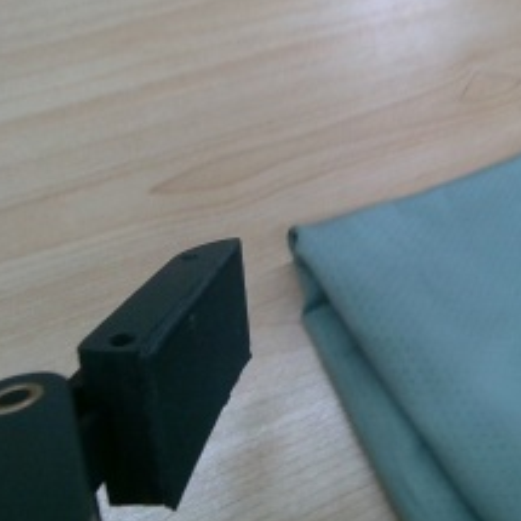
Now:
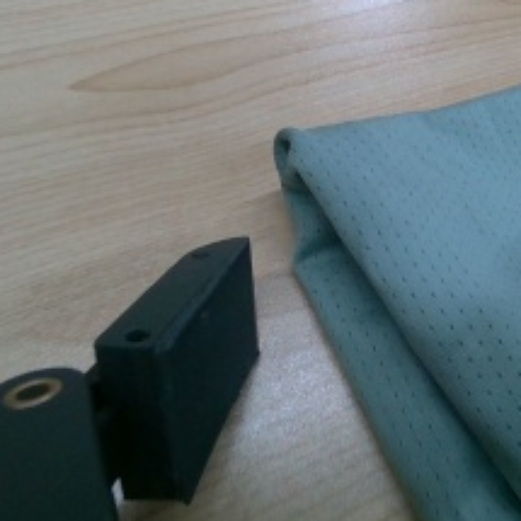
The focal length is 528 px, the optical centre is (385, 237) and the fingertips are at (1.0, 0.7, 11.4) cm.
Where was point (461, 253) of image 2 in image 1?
[414, 311]
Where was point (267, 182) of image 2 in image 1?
[283, 256]
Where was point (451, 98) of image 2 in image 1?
[419, 185]
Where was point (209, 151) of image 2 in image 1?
[244, 234]
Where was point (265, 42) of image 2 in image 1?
[283, 147]
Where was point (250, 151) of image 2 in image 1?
[272, 233]
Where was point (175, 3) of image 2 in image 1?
[219, 121]
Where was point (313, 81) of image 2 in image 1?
[318, 176]
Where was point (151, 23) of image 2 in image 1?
[202, 138]
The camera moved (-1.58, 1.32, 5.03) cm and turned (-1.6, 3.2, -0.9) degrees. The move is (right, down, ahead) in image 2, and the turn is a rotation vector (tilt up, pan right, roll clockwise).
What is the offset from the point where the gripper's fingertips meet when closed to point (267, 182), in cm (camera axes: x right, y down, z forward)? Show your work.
Match in image 1: (283, 256)
Lens distortion: small
Without the rotation = (283, 256) rotated by (1.6, -3.2, 0.9) degrees = (252, 240)
Parallax in y = 240 - 182 = 58 px
Pixels from centre = 240 - 237 = 3 px
Depth = (focal length * move down - pixels from centre * move ahead) / parallax = (528 * 1.32 - 3 * 5.03) / 58 = (696.96 - 15.09) / 58 = 681.87 / 58 = 11.8 cm
Right of the camera = (x - centre x) * depth / focal length = (267 - 385) * 11.8 / 528 = -2.6 cm
Down from the camera = (y - centre y) * depth / focal length = (182 - 237) * 11.8 / 528 = -1.2 cm
Offset = (right, down, depth) - fingertips = (-2.6, -1.2, 11.8) - (1.0, 0.7, 11.4) = (-3.6, -1.9, 0.4) cm
If I closed now, would that point be between the fingertips? maybe
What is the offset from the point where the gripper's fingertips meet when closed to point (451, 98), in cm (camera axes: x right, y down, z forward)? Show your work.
Match in image 1: (419, 185)
Lens distortion: small
Without the rotation = (419, 185) rotated by (1.6, -3.2, 0.9) degrees = (390, 170)
Parallax in y = 170 - 98 = 72 px
Pixels from centre = 170 - 237 = -67 px
Depth = (focal length * move down - pixels from centre * move ahead) / parallax = (528 * 1.32 - (-67) * 5.03) / 72 = (696.96 - (-337.01)) / 72 = 1033.97 / 72 = 14.4 cm
Right of the camera = (x - centre x) * depth / focal length = (451 - 385) * 14.4 / 528 = 1.8 cm
Down from the camera = (y - centre y) * depth / focal length = (98 - 237) * 14.4 / 528 = -3.8 cm
Offset = (right, down, depth) - fingertips = (1.8, -3.8, 14.4) - (1.0, 0.7, 11.4) = (0.8, -4.5, 3.0) cm
If I closed now, would that point be between the fingertips? no
